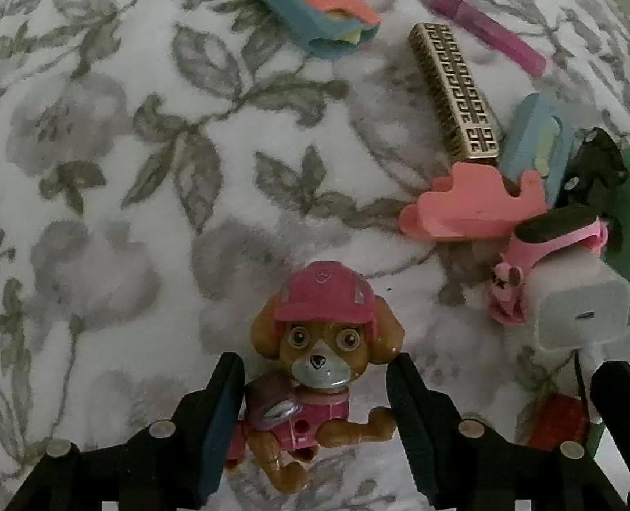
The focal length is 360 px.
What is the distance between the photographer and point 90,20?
0.139 meters

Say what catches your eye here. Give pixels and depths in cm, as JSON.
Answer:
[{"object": "pup toy", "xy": [314, 383], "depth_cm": 9.8}]

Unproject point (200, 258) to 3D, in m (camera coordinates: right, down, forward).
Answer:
(-0.044, 0.001, 0.133)

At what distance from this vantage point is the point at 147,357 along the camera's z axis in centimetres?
12.5

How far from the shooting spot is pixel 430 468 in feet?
0.224

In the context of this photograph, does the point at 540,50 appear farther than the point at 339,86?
Yes

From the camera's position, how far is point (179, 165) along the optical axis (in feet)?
0.448

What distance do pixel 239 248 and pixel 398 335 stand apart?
0.222 feet

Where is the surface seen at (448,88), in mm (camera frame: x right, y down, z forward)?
(61, -77, 143)

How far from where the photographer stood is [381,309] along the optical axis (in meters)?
0.112

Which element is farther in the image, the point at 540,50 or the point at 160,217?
the point at 540,50

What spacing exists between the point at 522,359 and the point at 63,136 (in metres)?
0.245

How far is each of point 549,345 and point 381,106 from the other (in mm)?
124

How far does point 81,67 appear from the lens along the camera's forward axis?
0.135 meters

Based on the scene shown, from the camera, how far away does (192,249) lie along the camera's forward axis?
0.437 feet

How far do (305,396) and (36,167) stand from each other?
0.511 feet

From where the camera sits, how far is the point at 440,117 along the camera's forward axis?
15.5 cm

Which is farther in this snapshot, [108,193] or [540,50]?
[540,50]
